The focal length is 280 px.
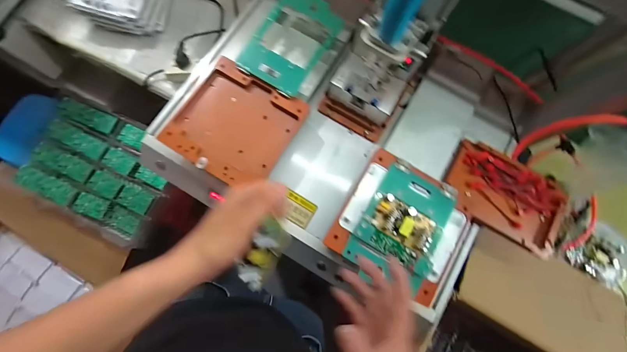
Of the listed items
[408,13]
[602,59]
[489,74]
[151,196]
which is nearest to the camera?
[408,13]

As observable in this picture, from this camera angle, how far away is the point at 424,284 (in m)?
0.455

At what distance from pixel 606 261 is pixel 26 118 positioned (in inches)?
70.40

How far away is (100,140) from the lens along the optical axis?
922 mm

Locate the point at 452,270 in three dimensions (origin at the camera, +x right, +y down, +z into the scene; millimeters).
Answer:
(264, 180, 533)

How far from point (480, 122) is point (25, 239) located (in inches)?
63.74

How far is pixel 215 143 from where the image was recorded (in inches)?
19.87

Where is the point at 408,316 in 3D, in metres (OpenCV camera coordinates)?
(0.104, 0.153, 0.304)

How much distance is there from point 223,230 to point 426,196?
0.351 m

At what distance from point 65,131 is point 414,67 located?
3.530 ft

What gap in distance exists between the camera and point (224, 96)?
52.5 cm

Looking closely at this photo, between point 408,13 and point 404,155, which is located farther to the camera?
point 404,155

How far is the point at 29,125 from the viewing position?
1009 millimetres

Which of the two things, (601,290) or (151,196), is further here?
(151,196)

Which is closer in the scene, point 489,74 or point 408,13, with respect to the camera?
point 408,13

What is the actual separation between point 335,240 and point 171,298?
0.255 metres

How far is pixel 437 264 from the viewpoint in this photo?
470 millimetres

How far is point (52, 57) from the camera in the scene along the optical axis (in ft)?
2.917

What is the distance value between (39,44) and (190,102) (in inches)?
28.26

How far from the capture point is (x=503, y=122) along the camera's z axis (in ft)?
1.965

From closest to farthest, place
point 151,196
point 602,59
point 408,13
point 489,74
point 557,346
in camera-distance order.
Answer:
point 408,13, point 602,59, point 489,74, point 557,346, point 151,196

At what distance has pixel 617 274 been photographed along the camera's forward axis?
647 millimetres

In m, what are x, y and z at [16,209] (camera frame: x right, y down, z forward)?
(-1.143, 0.129, 1.077)
